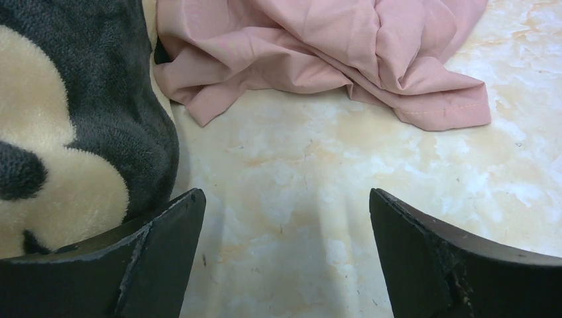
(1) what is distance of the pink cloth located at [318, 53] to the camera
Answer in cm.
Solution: 22.2 centimeters
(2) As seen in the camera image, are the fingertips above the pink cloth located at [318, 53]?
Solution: no
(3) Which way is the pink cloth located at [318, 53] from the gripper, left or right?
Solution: right
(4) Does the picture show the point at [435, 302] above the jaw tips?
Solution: no
